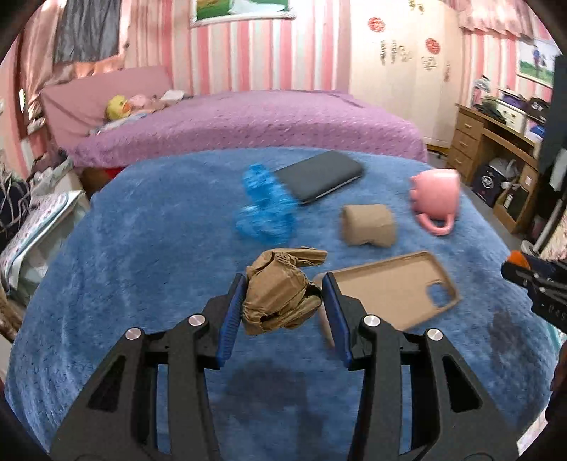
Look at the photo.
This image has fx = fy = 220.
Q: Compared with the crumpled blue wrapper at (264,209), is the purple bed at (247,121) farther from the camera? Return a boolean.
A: true
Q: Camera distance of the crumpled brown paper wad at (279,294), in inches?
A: 3.8in
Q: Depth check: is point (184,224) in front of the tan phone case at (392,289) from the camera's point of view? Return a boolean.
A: false
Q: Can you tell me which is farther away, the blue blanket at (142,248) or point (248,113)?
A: point (248,113)
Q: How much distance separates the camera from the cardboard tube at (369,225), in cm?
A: 21.6cm
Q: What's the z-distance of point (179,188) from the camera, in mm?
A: 316mm
